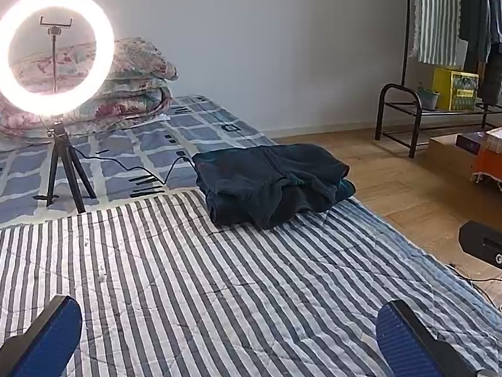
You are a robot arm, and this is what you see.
**Question:** If only the right half of the picture were blacked out, would the clothes rack @ [414, 109] be mostly blacked out too?
**Answer:** Yes

**Question:** Imagine wiping the image blank with a sideways stroke beginning at the right border. Does the small tripod @ [61, 140] vanish ahead of the centre point?
**Answer:** No

